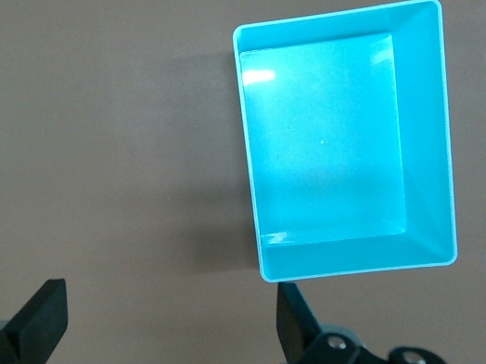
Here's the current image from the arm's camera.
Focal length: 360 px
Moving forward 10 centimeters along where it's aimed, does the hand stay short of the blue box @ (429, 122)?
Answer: yes
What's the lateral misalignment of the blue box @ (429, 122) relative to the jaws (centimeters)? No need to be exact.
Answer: right: 30
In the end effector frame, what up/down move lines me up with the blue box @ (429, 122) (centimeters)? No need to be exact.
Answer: up: 7
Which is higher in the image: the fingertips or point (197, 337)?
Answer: the fingertips
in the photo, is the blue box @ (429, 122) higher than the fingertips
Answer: yes
